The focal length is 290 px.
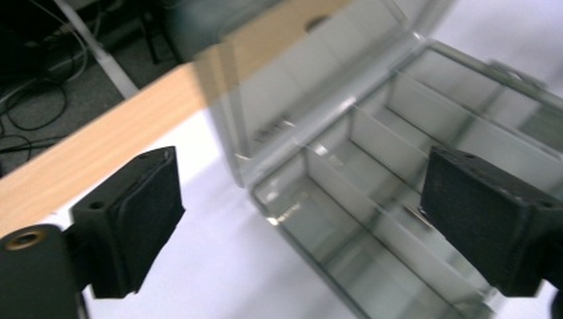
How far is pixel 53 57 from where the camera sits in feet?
4.621

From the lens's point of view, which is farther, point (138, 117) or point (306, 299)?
point (138, 117)

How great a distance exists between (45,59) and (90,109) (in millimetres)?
496

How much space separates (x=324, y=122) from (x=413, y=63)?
9.9 centimetres

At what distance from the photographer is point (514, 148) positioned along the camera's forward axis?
0.604ft

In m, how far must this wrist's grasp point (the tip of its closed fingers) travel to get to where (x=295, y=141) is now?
0.090

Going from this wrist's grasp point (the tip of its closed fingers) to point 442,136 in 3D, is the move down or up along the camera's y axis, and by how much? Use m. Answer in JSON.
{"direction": "up", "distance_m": 0.020}

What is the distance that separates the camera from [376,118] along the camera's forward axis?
0.818 ft

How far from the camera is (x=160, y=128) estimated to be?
30.0cm

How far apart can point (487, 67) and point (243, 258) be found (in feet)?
0.751

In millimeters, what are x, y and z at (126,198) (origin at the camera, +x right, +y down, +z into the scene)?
(-36, 9, 67)

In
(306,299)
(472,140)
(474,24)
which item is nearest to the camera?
(306,299)

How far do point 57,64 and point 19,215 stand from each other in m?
1.487

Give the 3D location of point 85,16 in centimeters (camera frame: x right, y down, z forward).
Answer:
(-92.8, -67.6, 135.4)

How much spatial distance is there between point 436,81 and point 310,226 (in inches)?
6.77

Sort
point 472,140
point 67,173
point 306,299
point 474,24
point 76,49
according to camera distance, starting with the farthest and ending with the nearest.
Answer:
point 76,49
point 474,24
point 67,173
point 472,140
point 306,299

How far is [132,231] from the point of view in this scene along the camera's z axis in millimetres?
67

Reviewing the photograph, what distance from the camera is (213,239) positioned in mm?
210

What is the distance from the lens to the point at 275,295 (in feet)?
0.610

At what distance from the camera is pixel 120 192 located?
0.224 ft

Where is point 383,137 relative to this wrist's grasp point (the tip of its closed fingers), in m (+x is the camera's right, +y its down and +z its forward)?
(0.061, -0.017, 0.090)

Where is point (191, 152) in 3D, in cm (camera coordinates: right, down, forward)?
(-7.9, -0.6, 25.4)

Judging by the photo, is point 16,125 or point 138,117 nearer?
point 138,117

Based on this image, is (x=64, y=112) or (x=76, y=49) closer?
(x=64, y=112)

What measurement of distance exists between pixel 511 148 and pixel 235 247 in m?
0.196

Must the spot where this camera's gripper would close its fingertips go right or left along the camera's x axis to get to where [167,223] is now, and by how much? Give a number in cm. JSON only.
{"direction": "left", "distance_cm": 4.3}

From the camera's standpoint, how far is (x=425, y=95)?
0.212m
